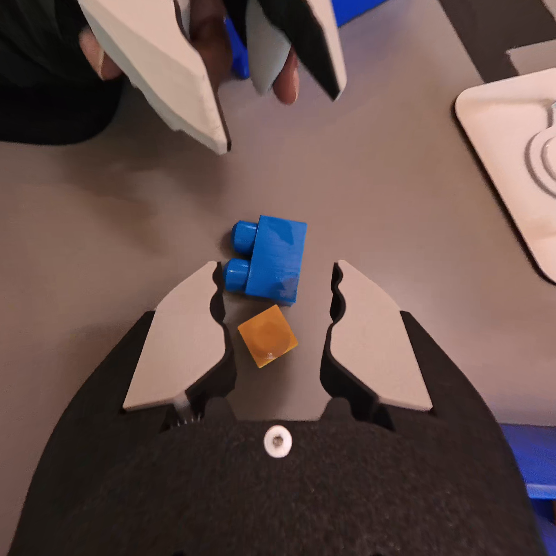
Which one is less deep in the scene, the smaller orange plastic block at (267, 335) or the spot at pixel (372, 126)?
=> Pretty sure it's the smaller orange plastic block at (267, 335).
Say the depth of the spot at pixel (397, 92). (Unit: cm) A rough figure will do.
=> The depth is 25 cm.
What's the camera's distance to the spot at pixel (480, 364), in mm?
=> About 200 mm.
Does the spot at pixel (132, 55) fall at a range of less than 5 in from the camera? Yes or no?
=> yes
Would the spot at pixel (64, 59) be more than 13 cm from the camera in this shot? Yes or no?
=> yes
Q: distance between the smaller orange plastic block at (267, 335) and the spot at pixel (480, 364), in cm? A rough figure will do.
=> Roughly 19 cm in a straight line.
